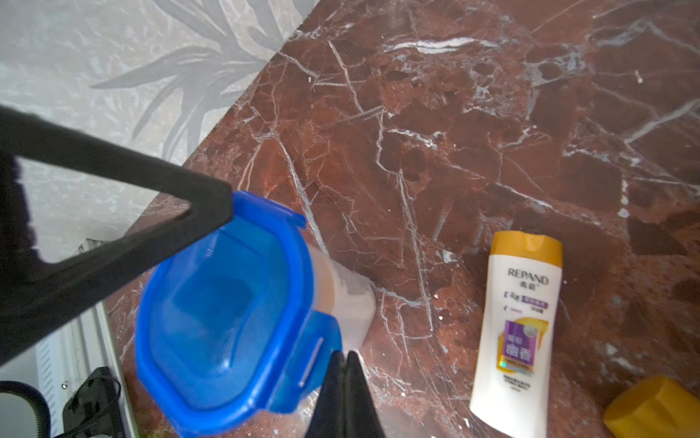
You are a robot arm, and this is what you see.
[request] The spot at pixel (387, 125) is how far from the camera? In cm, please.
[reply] Maybe 27.2cm.
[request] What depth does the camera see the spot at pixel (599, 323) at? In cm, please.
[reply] I'd estimate 16.4cm.
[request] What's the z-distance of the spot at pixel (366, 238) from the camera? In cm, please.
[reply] About 24.0cm.
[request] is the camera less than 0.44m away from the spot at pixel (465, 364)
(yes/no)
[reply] Yes.
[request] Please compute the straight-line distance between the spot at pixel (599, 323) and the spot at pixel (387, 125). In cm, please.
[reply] Around 23.0cm.
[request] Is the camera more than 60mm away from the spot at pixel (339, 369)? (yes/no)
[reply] Yes.
